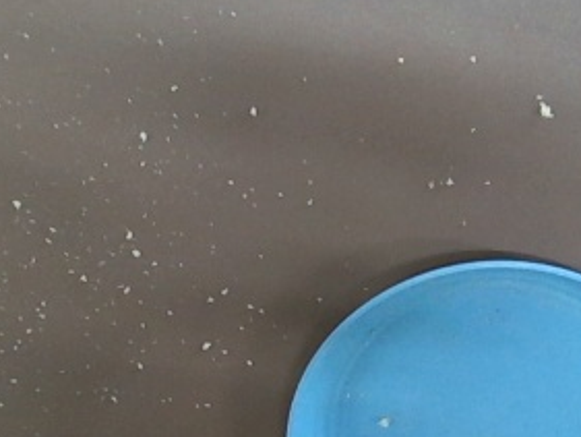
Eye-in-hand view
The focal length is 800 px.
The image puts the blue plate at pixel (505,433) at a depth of 384 millimetres.
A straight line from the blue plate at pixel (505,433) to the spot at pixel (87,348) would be 212 millimetres long.
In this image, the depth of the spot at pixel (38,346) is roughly 405 millimetres.
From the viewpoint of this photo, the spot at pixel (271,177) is 369 millimetres away.
